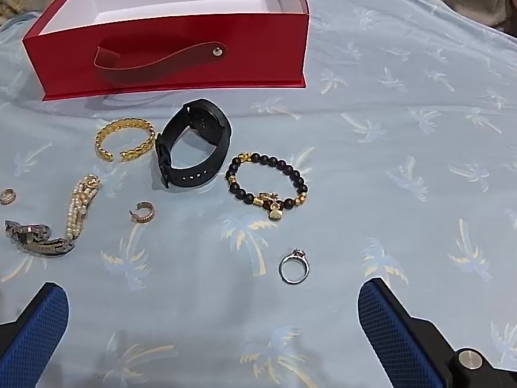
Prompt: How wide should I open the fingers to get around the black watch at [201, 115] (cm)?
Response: 6.3 cm

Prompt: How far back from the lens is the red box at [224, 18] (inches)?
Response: 13.0 in

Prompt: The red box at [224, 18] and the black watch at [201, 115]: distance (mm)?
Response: 109 mm

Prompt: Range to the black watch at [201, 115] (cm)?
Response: 31.0 cm

